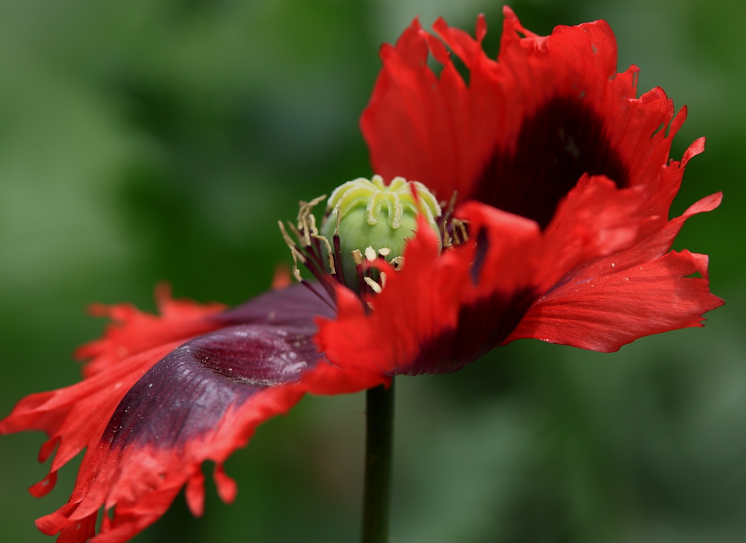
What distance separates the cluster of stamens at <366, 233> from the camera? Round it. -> 17 cm
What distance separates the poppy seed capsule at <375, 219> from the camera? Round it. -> 17 cm
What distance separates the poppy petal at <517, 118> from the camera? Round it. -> 17 cm
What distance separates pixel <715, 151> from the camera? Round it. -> 22 cm
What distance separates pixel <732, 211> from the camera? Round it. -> 22 cm
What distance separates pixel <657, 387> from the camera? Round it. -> 21 cm
